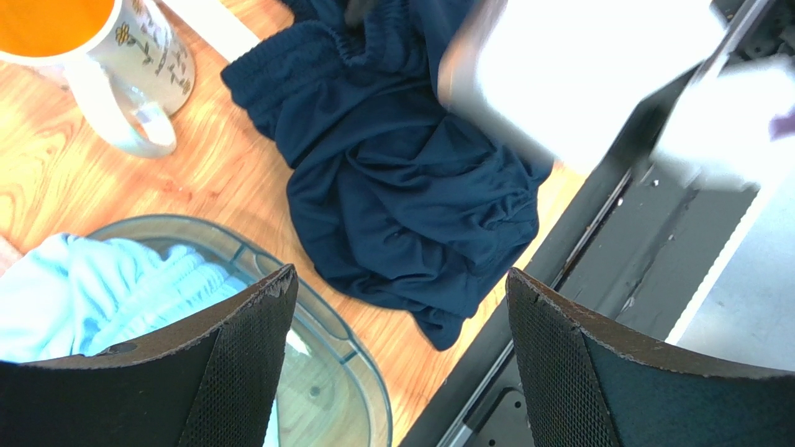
<question>To keep a napkin apart from the cup at (x=103, y=45), which side of the photo, left or right, should it be placed on?</question>
<answer>right</answer>
<question>Would the light blue garment at (x=92, y=292) mostly fit inside a crop of the image's right half?</question>
<answer>no</answer>
<question>If this photo were rotated 180 degrees, would the light blue garment at (x=92, y=292) end up right of centre?</question>
<answer>yes</answer>
